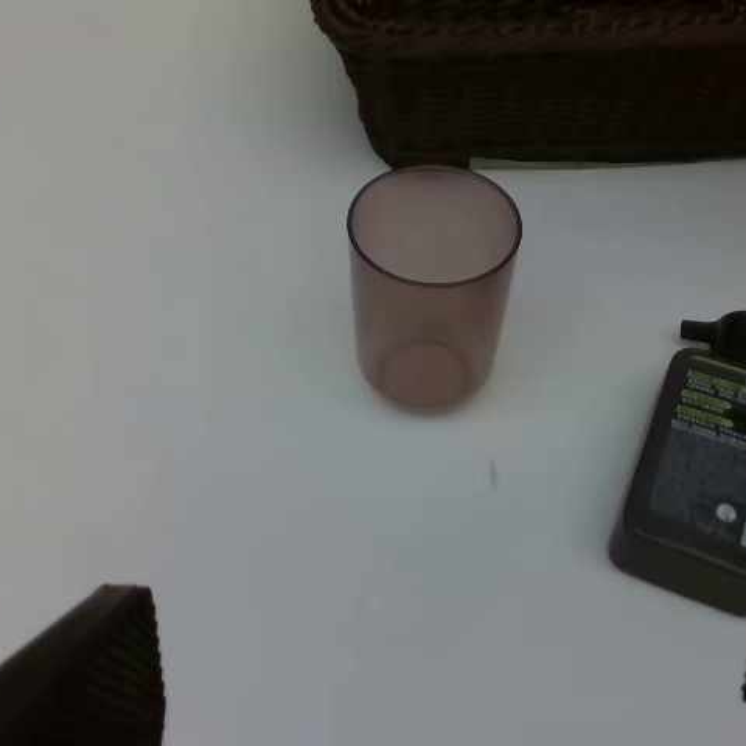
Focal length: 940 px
Question: Need the left-right offset of the dark brown basket located at column 614, row 81 wrt the fingertips. In cm, please. Positive means left.
Answer: -9

Question: Would a 80 centimeters advance of the TCP along its approach vector fall short of the dark brown basket located at column 614, row 81?
Answer: No

Question: Which vertical way does the arm shift, in its camera's picture, to aim straight at the dark brown basket located at column 614, row 81?
Answer: up

Question: Am I, at my fingertips, closer than 40 centimeters to the cup located at column 434, row 232?
Answer: Yes

